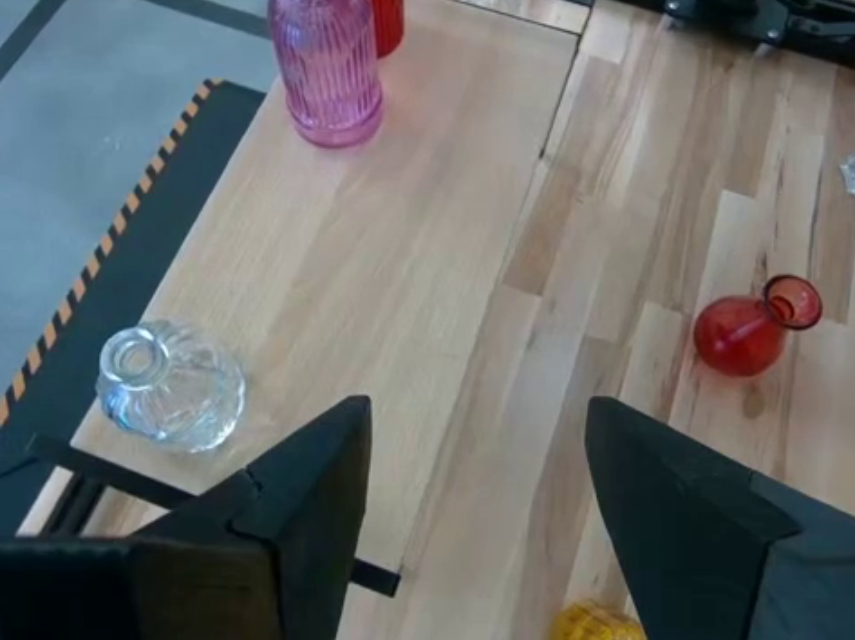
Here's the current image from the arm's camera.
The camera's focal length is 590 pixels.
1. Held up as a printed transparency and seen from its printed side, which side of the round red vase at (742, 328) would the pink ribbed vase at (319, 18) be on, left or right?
left
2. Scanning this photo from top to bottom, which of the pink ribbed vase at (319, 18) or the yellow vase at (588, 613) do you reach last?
the yellow vase
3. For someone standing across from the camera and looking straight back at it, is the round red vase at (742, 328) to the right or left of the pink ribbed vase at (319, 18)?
left
